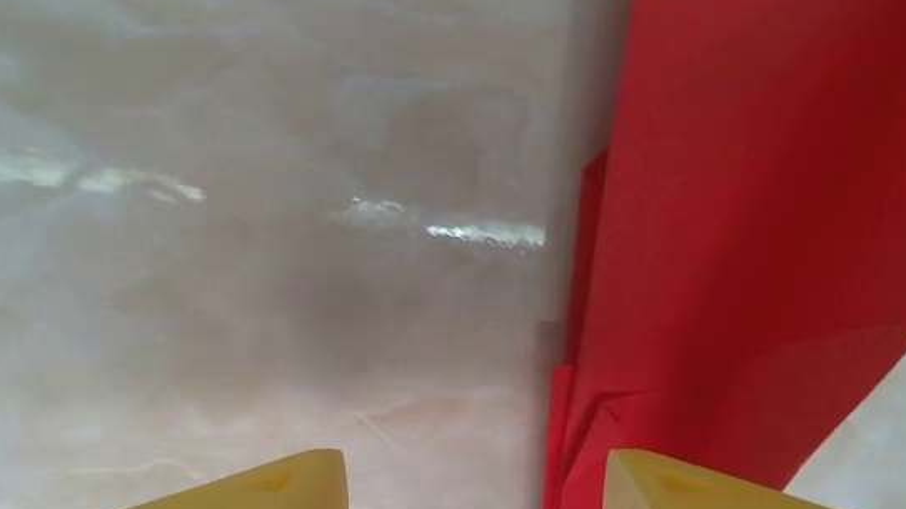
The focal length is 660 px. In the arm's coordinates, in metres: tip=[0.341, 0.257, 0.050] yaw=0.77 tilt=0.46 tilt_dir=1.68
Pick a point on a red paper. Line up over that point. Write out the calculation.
Red paper: at (765, 224)
Spot straight below the gripper: (416, 386)
Gap right in the picture ≈ 0.083 m
Gap up in the picture ≈ 0.031 m
Picture right, in the arm's axes = (cos(yaw), sin(yaw)) = (cos(0.77), sin(0.77)) = (0.718, 0.696)
Picture up, in the arm's axes = (-sin(yaw), cos(yaw)) = (-0.696, 0.718)
Move = gap right * picture right + gap up * picture up = 0.083 * (0.718, 0.696) + 0.031 * (-0.696, 0.718) = (0.038, 0.080) m
Goal = tip + move = (0.341, 0.257) + (0.038, 0.080) = (0.379, 0.337) m
Length of the move = sqrt(0.038^2 + 0.080^2) = 0.089 m
Already lined up (within 0.02 m)? 0.089 >= 0.02, so no
